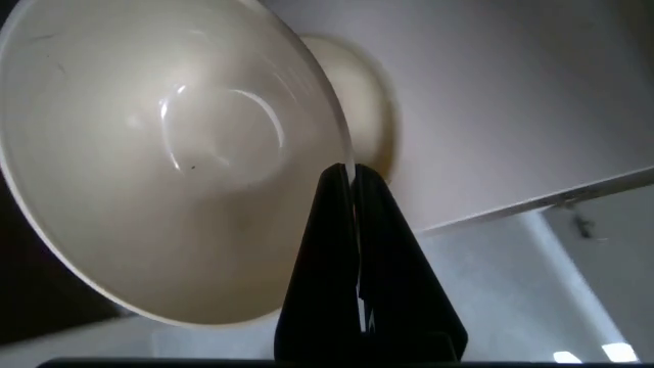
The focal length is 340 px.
**Compare the spot at pixel (431,168) with the spot at pixel (466,270): which one is closer to the camera?**
spot at pixel (431,168)

**Compare the cream bowl at (184,152) with the spot at pixel (489,274): which one is closer to the camera?**
cream bowl at (184,152)

**Compare the spot at pixel (549,283) with the spot at pixel (594,271): which one is closer to the camera?**
spot at pixel (594,271)

**So how far away from us is the spot at pixel (255,210) in this picture? Use mm. Just the number.**
190

**From this vantage point, how far off is the spot at pixel (260,199)? Use mm. Just the number.**
189

